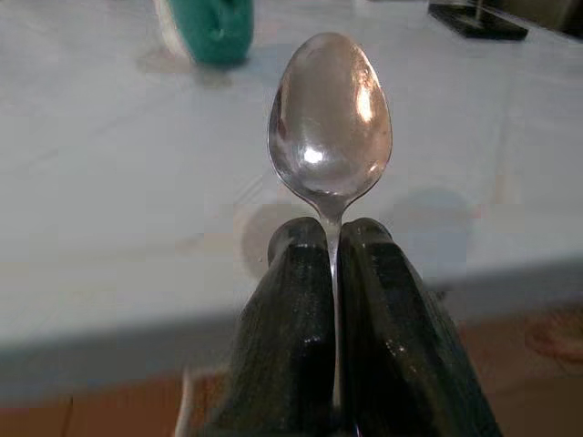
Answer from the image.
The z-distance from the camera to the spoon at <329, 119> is 4.7in.
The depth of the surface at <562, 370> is 34.6in.
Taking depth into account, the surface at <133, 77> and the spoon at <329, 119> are 9.0in apart.
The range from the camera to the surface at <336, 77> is 4.7in.
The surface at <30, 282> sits 5.3in from the camera.
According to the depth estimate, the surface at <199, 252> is 5.9in from the camera.
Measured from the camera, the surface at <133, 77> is 11.3in away.
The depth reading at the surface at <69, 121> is 9.0in.
